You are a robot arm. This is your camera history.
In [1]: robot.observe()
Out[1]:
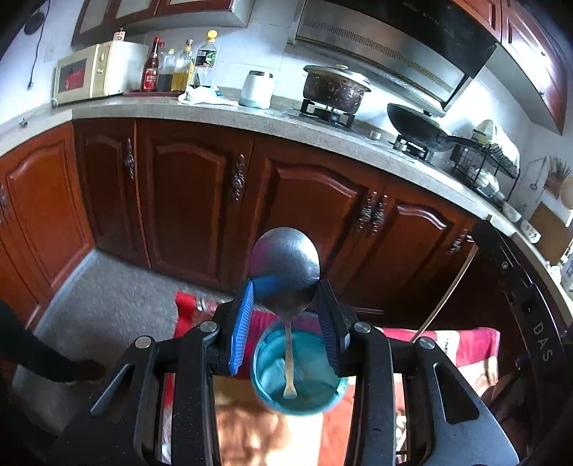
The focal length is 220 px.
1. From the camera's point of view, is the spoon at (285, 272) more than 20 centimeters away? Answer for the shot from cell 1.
no
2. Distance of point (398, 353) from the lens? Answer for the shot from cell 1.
~7 centimeters
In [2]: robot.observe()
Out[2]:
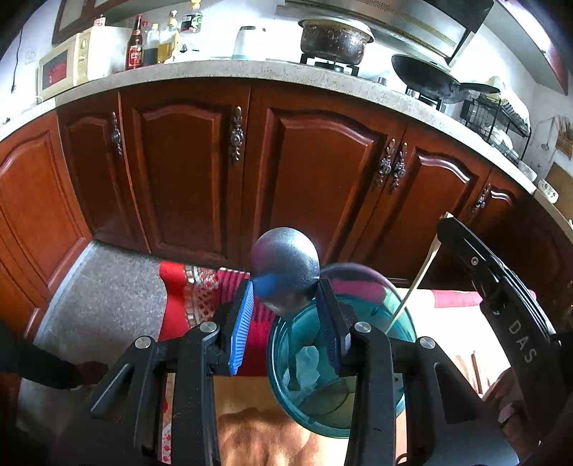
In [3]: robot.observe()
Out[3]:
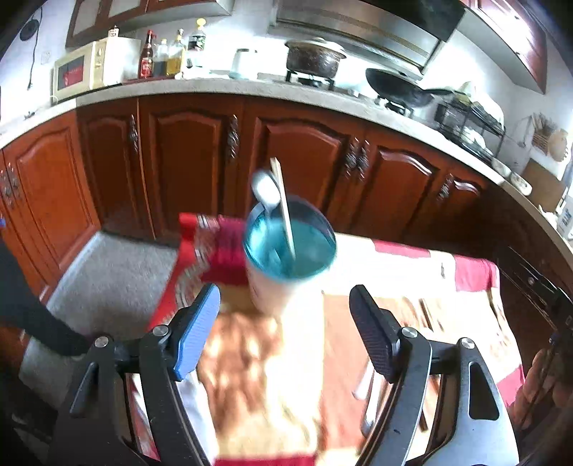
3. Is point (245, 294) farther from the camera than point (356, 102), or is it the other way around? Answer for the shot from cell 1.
point (356, 102)
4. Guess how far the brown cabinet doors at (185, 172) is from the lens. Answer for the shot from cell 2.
~60 centimeters
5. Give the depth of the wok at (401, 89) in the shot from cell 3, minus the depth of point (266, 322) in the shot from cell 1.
32 centimeters
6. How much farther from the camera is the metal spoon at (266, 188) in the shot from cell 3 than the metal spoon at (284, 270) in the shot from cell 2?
18 centimeters
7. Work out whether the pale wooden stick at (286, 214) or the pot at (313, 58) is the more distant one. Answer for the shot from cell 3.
the pot
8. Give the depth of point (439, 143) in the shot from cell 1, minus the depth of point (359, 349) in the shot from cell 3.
33 centimeters
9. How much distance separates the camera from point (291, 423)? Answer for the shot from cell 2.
~17 centimeters
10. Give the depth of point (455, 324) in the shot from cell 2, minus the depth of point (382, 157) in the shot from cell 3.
-44 centimeters
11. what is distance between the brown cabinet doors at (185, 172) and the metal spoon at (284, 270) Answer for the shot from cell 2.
~60 centimeters
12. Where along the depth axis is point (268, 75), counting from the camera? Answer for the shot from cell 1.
~60 centimeters
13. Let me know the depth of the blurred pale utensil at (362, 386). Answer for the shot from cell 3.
~25 centimeters
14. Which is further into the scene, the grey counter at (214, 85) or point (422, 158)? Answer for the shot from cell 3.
point (422, 158)
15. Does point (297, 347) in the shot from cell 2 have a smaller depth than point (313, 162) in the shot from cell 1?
yes
